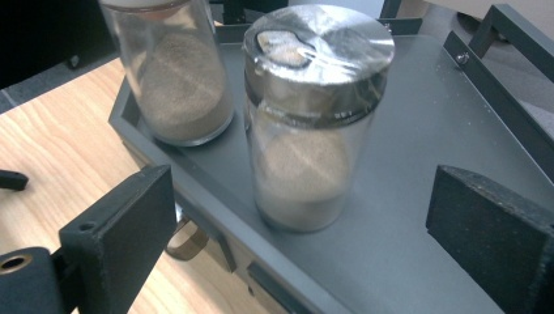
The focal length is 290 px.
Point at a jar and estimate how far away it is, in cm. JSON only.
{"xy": [162, 29], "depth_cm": 14.2}
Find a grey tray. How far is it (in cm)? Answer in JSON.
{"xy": [367, 266], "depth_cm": 15.4}
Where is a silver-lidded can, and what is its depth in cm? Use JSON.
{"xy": [320, 49], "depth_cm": 10.2}
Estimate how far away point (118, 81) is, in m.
0.437
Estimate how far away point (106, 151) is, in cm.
34.5
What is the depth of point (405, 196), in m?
0.181
